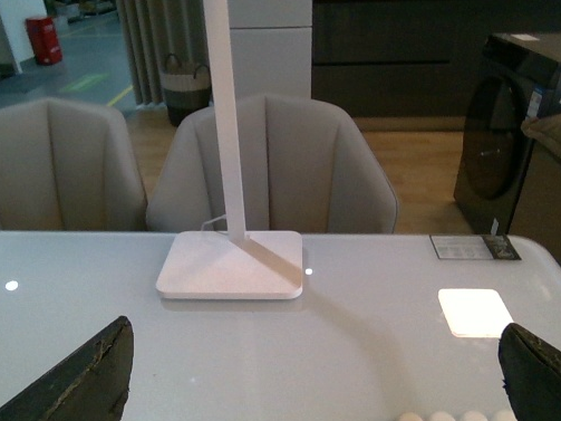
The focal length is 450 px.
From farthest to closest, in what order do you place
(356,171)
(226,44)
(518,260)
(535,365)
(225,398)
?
1. (356,171)
2. (518,260)
3. (226,44)
4. (225,398)
5. (535,365)

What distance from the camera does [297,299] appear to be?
2.172 feet

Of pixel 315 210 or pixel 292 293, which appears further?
pixel 315 210

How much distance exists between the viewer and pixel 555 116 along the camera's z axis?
161.1 cm

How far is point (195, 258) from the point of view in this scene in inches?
28.39

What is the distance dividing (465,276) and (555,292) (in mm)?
130

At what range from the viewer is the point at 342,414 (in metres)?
0.487

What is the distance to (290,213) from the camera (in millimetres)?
984

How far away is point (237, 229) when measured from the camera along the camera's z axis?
29.19 inches

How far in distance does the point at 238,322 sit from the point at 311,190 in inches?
16.36

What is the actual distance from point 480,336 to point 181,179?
60.3 cm

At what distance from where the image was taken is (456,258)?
2.434ft

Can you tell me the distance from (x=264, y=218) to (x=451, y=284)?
1.446ft

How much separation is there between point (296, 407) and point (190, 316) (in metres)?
0.214

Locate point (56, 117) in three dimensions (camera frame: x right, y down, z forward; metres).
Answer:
(-0.492, -0.203, 0.981)

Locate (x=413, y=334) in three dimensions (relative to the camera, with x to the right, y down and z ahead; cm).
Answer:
(18.0, 16.8, 59.4)

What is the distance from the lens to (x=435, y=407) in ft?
1.606

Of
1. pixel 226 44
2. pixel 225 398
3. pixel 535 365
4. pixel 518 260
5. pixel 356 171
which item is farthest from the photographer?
pixel 356 171

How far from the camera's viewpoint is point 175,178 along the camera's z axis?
0.889 m

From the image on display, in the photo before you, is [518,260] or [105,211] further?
[105,211]

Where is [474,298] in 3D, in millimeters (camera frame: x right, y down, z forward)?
(290, 132, 655)

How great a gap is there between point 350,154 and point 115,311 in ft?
1.776
